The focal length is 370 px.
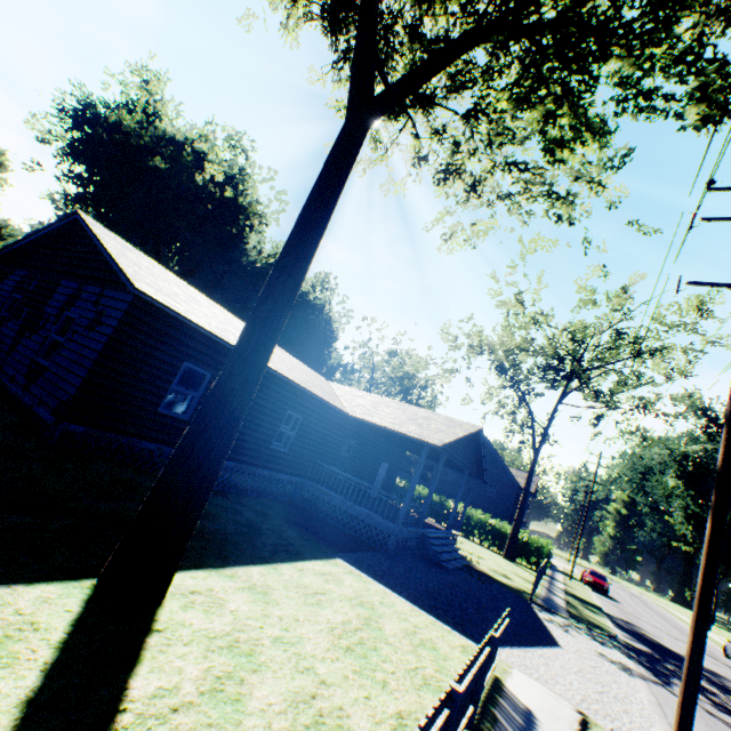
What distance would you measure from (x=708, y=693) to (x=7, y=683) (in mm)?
20518

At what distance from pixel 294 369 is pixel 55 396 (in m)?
8.37

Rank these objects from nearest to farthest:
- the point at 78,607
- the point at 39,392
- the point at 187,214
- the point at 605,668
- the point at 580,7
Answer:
1. the point at 78,607
2. the point at 580,7
3. the point at 39,392
4. the point at 605,668
5. the point at 187,214

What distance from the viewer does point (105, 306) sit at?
9703 mm

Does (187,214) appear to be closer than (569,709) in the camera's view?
No

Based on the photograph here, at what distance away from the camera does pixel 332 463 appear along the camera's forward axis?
18312mm

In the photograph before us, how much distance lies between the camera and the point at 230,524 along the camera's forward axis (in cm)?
984

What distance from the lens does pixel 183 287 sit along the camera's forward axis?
13.8 meters

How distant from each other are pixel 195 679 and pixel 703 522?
7131cm

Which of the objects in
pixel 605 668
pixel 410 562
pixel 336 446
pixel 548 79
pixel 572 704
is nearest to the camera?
pixel 548 79

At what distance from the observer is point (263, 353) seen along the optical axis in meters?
5.98

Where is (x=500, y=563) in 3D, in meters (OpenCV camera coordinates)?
(9.19, 13.46, 24.83)

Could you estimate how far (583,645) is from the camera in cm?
1224

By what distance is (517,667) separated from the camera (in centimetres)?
810

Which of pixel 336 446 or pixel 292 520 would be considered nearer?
pixel 292 520

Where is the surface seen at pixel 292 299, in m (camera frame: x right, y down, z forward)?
(-1.27, -1.15, 6.41)

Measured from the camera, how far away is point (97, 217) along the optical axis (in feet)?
150

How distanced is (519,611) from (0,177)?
80.5m

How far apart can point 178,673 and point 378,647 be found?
3786 millimetres

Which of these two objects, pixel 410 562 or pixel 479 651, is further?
pixel 410 562

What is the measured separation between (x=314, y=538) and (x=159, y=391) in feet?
21.8

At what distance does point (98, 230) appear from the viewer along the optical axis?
1136 centimetres

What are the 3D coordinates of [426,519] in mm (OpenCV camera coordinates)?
(3822, 9608, 22859)
